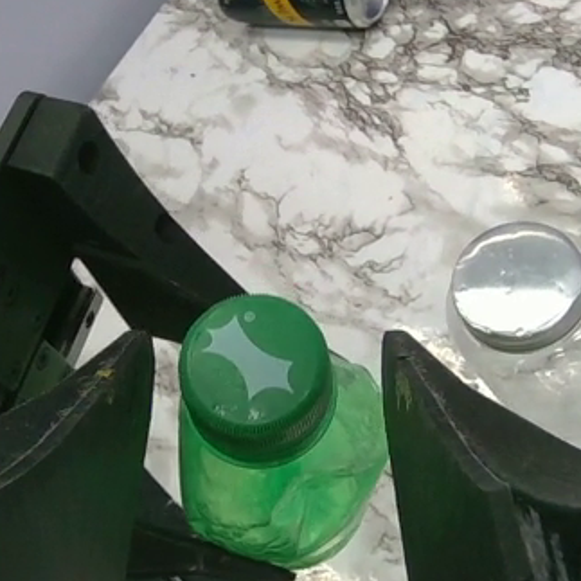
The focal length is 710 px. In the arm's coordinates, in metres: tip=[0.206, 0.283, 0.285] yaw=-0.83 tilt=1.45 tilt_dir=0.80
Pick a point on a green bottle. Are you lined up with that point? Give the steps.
Green bottle: pixel (283, 429)
Where the gripper would land if lowered straight down: (265, 350)
Offset right in the image ≈ 0.009 m
Offset up in the image ≈ -0.020 m
Image right, in the arm's axes = (cos(yaw), sin(yaw)) = (cos(-0.83), sin(-0.83)) = (0.675, -0.738)
Image up, in the arm's axes = (-sin(yaw), cos(yaw)) = (0.738, 0.675)
Move = offset right * image right + offset up * image up = 0.009 * (0.675, -0.738) + (-0.020) * (0.738, 0.675) = (-0.009, -0.020) m
Goal = tip + move = (0.206, 0.283) + (-0.009, -0.020) = (0.197, 0.263) m
Length of the move = sqrt((-0.009)^2 + (-0.020)^2) = 0.022 m
Lined up (within 0.02 m)? 0.022 >= 0.02, so no
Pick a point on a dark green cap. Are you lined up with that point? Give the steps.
Dark green cap: pixel (256, 371)
Where the gripper would land if lowered straight down: (265, 350)
Offset right in the image ≈ 0.006 m
Offset up in the image ≈ -0.011 m
Image right, in the arm's axes = (cos(yaw), sin(yaw)) = (cos(-0.83), sin(-0.83)) = (0.675, -0.738)
Image up, in the arm's axes = (-sin(yaw), cos(yaw)) = (0.738, 0.675)
Move = offset right * image right + offset up * image up = 0.006 * (0.675, -0.738) + (-0.011) * (0.738, 0.675) = (-0.004, -0.012) m
Goal = tip + move = (0.206, 0.283) + (-0.004, -0.012) = (0.202, 0.271) m
Length of the move = sqrt((-0.004)^2 + (-0.012)^2) = 0.013 m
Lined up (within 0.02 m)? 0.013 < 0.02, so yes
